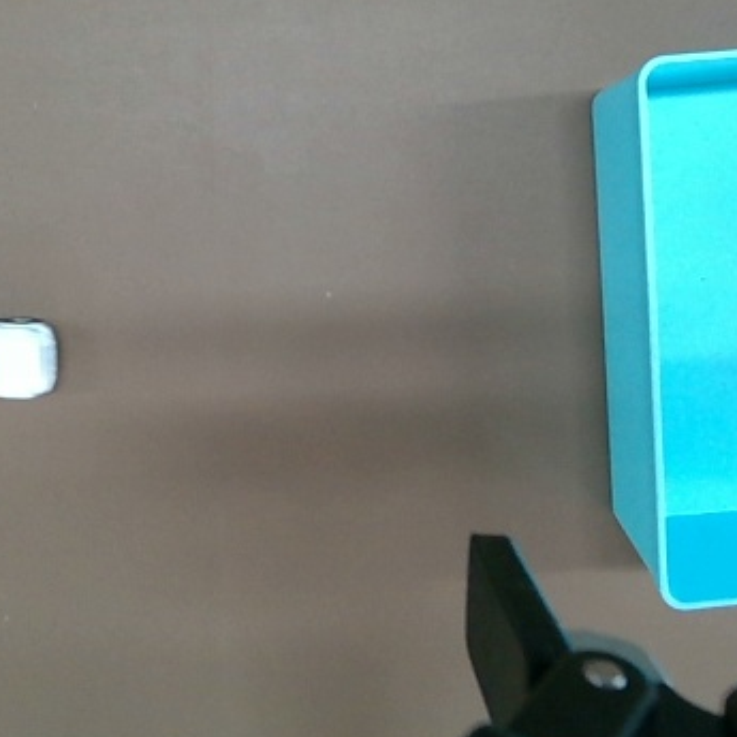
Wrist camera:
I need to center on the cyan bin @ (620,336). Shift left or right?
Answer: right
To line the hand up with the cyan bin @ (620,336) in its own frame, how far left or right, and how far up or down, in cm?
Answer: 22.9 cm right and 3.6 cm down
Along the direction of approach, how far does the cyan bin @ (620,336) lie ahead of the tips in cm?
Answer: 36.4 cm
